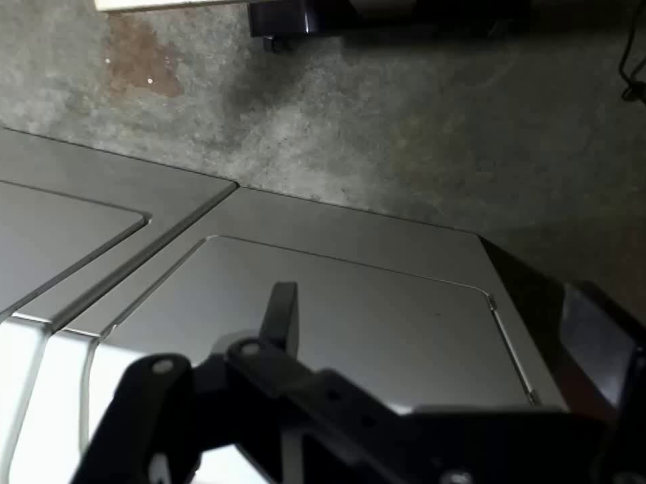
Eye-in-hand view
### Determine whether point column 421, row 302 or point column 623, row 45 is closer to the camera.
point column 421, row 302

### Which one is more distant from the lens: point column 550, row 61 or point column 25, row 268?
point column 550, row 61

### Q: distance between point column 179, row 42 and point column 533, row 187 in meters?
1.01 m

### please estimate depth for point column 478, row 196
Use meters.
1.33 m

